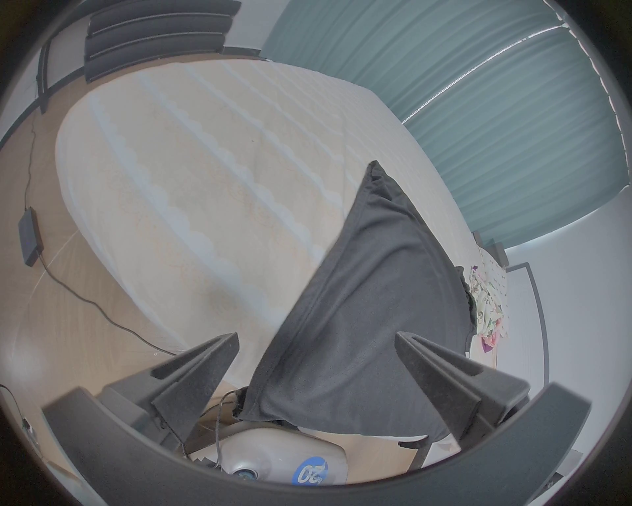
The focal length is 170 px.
Are the camera and point 212,242 more than 8 centimetres apart? Return a boolean.
True

Report the depth value at point 376,171. [centimeters] Tell me briefly.
31.2 centimetres or so.

What's the range from the camera to point 282,303, in centimeters? Tell me briefly.
13.9 centimetres from the camera.

between point 204,198 and point 175,326 which is further from camera
Answer in a sentence.
Point 204,198 is farther.

Guess how far point 229,238 is from the lens. [centimeters] Answer in a sentence.
The depth is 12.8 centimetres.

For this image, determine the depth of point 253,366. [centimeters] Tell me briefly.
Approximately 11.4 centimetres.

How distant is point 175,326 from point 282,303, in centimeters? Tell me briefly.
Around 8.4 centimetres.

